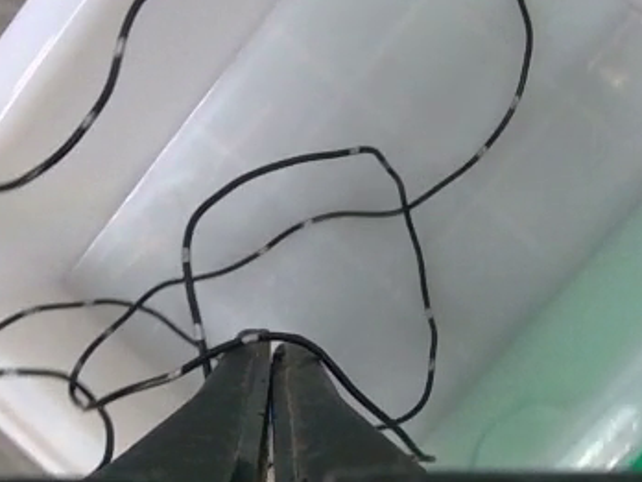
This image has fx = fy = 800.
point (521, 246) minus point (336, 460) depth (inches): 4
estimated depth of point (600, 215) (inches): 8
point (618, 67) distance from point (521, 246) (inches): 2
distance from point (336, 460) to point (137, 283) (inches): 5
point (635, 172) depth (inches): 7
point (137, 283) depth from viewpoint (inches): 8
